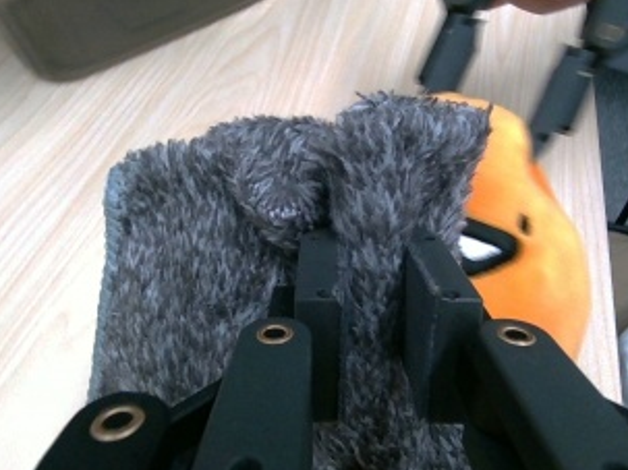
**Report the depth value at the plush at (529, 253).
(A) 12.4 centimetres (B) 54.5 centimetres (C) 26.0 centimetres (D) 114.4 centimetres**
A

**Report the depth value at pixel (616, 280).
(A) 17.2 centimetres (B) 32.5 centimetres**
B

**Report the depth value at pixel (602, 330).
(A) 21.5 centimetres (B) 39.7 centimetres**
A

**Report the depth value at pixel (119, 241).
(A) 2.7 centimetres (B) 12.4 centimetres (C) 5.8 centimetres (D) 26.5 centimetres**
B

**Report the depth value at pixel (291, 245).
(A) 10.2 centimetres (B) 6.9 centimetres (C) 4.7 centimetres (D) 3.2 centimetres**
A

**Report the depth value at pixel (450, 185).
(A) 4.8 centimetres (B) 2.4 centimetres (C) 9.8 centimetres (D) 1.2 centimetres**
C

